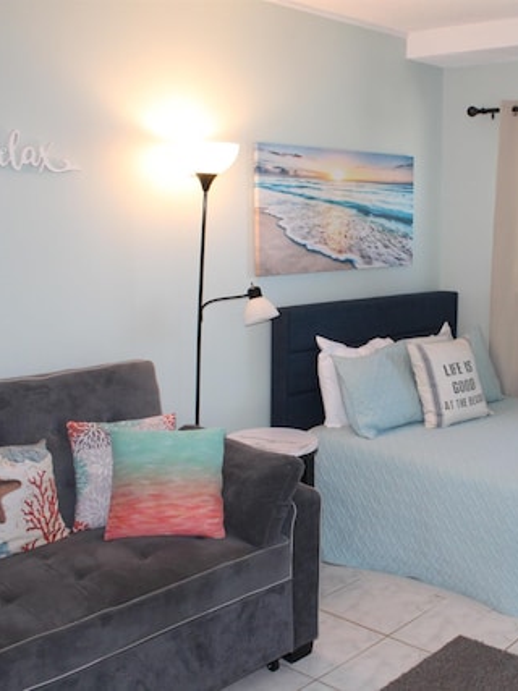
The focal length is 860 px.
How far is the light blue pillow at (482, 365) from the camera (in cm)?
444.9
